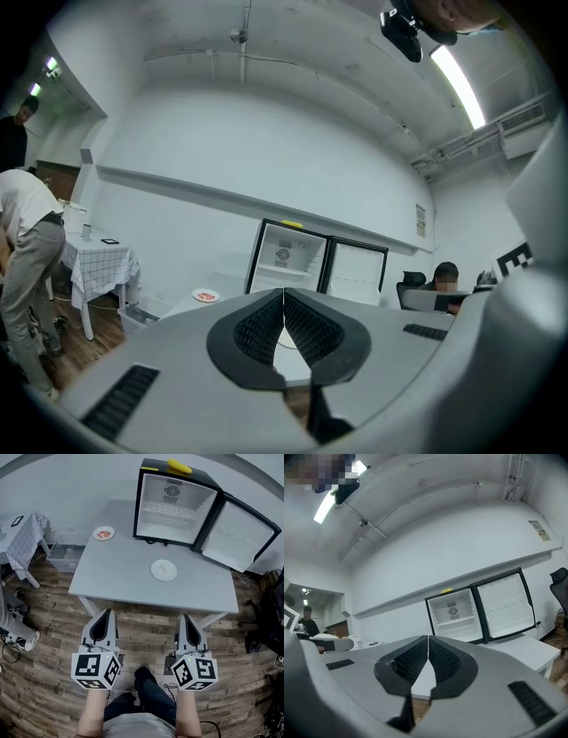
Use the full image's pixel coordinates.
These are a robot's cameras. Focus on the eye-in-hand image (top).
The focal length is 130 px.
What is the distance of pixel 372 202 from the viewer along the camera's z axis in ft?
4.79

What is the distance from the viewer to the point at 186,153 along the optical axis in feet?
3.37

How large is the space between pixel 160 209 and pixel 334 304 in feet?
5.18

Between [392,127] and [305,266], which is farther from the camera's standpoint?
[392,127]

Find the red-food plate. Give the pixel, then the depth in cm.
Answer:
(205, 296), 61.5 cm

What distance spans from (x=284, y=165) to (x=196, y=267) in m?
1.27

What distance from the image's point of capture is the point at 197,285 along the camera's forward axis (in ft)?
3.47

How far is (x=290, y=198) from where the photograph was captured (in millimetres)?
1208

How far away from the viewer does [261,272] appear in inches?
33.92

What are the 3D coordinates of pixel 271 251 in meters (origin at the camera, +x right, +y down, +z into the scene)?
(-0.068, 0.180, 0.896)

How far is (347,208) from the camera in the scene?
4.419 feet

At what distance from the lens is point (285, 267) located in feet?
2.96

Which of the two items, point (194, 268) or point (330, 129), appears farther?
point (330, 129)

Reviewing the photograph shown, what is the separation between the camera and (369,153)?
157.5cm

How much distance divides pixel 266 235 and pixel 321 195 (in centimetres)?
73.5

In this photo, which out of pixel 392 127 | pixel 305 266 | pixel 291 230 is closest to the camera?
pixel 291 230

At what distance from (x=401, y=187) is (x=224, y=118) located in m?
2.64

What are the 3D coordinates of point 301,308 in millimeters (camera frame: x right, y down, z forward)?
(13, 58, 84)
